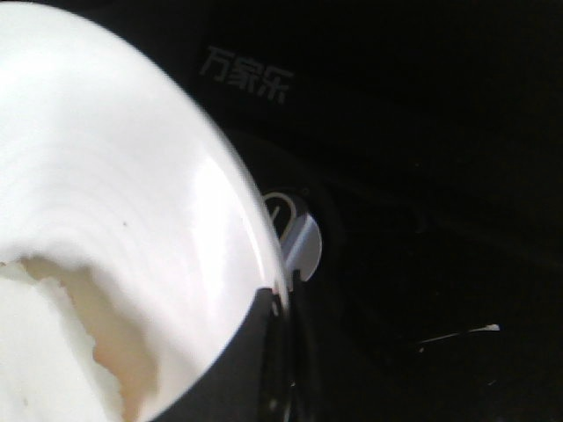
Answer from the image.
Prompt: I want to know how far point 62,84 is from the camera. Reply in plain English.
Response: Measured from the camera, point 62,84 is 13.7 cm away.

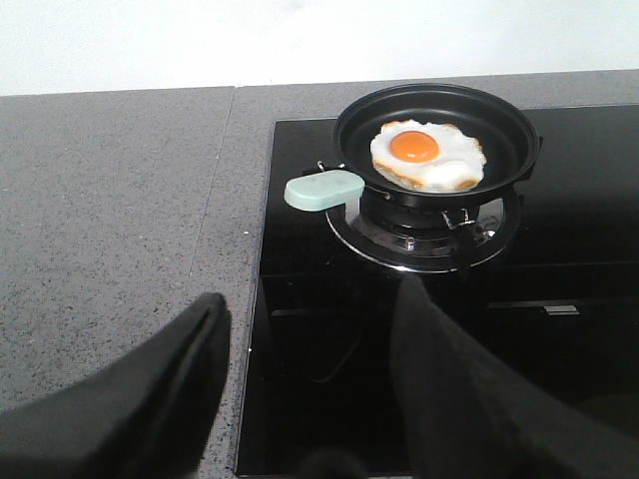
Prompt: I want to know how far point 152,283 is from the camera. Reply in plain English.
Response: Measured from the camera, point 152,283 is 41.0 cm away.

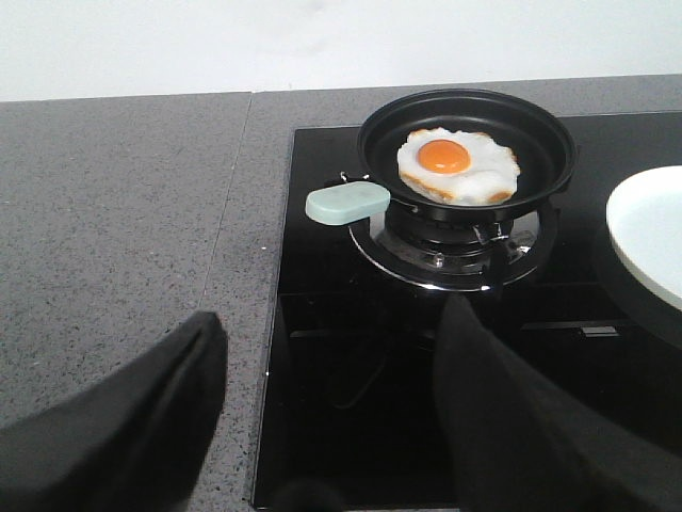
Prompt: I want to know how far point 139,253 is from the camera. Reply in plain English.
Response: Measured from the camera, point 139,253 is 45.3 cm away.

